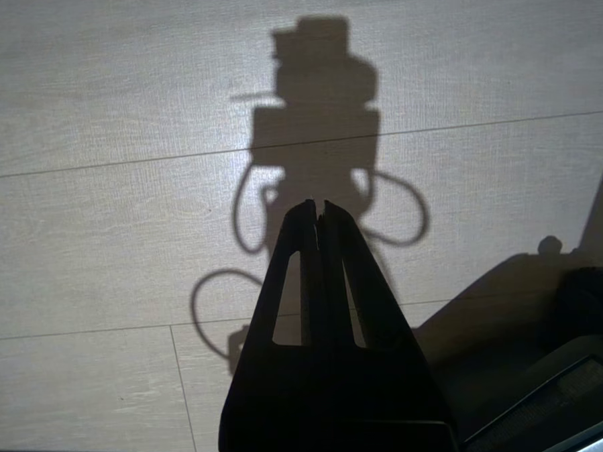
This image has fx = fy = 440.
How far does the camera sit from the surface at (440, 133) (centimetres)? -> roughly 46.7 centimeters
Tell me the distance from the viewpoint to the surface at (555, 253). Give it in centimetres. -> roughly 50.3 centimeters
The surface at (81, 51) or the surface at (471, 290), farther from camera? -> the surface at (471, 290)
